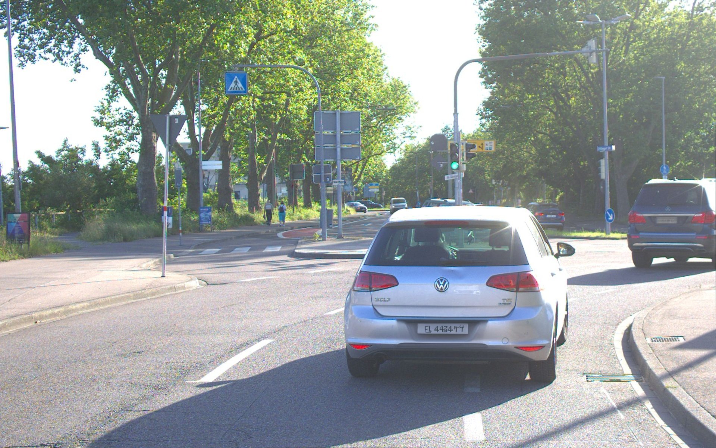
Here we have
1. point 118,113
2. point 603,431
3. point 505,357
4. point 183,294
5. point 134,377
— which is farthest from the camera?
point 118,113

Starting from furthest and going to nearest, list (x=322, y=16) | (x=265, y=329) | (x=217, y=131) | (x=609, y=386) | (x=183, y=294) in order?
(x=217, y=131), (x=322, y=16), (x=183, y=294), (x=265, y=329), (x=609, y=386)

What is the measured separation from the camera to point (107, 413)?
366 inches

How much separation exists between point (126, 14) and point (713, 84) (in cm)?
4057

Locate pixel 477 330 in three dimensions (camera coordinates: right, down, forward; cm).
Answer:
(93, 84, 968)

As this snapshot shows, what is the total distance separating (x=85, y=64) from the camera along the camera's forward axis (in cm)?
7271

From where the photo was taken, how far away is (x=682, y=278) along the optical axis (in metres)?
23.8

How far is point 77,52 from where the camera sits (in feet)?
218

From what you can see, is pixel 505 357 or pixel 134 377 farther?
pixel 134 377

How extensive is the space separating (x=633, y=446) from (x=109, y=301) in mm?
12640

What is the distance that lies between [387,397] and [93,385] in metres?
2.58

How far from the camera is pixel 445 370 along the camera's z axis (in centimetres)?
985

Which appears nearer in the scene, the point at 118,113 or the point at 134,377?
the point at 134,377

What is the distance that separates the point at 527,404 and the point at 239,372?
2.84 m

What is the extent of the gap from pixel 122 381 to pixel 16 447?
109 inches

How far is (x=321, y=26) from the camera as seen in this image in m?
65.0

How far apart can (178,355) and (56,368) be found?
1329 millimetres

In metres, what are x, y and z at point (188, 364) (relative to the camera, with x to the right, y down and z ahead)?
(-1.58, 1.35, 12.05)

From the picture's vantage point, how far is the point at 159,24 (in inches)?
2402

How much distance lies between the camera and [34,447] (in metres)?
8.03

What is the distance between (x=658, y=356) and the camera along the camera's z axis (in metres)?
11.6

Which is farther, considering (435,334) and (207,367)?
(207,367)

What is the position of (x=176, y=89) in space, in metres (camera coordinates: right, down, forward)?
(-8.58, -6.17, 61.10)
